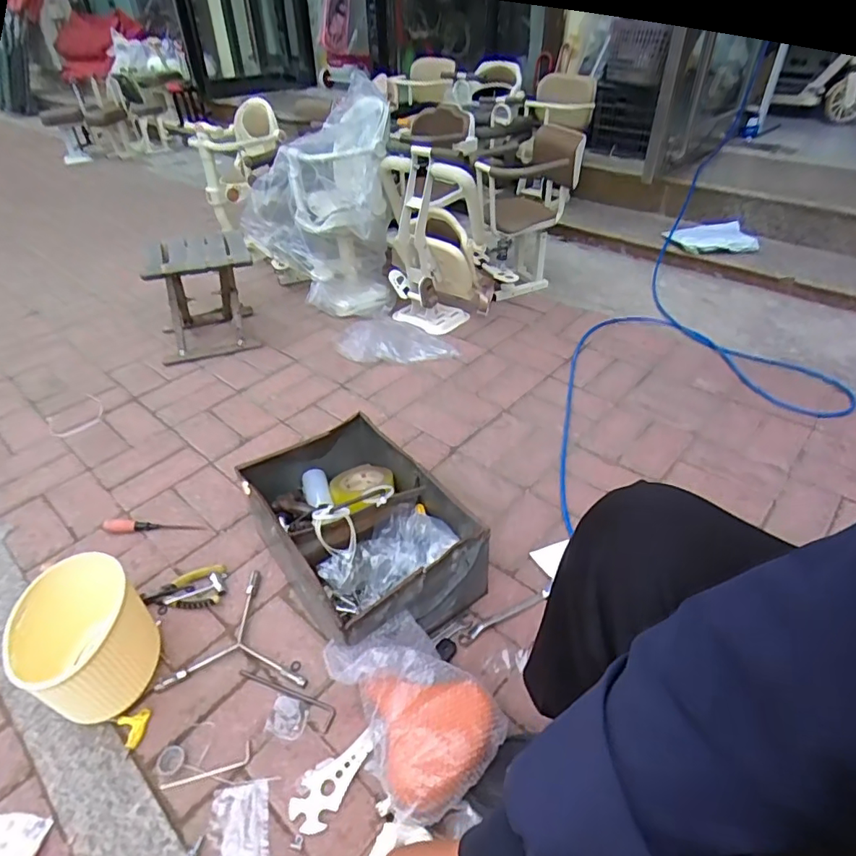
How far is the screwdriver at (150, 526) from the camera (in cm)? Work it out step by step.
Edges: (101, 526), (202, 526)
True span parallel to the image plane ≈ 20.5 cm
Apparent span = 202 − 101 = 101 px
Focal length ≈ 540 px
Distance from the camera = focal length × true span ÷ apparent span = 540 × 20.5 ÷ 101 = 109.6 cm
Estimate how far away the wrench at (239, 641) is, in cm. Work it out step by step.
Edges: (155, 684), (307, 684)
True span parallel to the image plane ≈ 26.0 cm
Apparent span = 307 − 155 = 152 px
Distance from the camera = focal length × true span ÷ apparent span = 540 × 26.0 ÷ 152 = 92.4 cm
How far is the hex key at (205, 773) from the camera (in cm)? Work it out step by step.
Edges: (161, 791), (251, 747)
True span parallel to the image plane ≈ 14.0 cm
Apparent span = √((251 − 161)² + (791 − 747)²) = 100 px
Distance from the camera = focal length × true span ÷ apparent span = 540 × 14.0 ÷ 100 = 75.6 cm
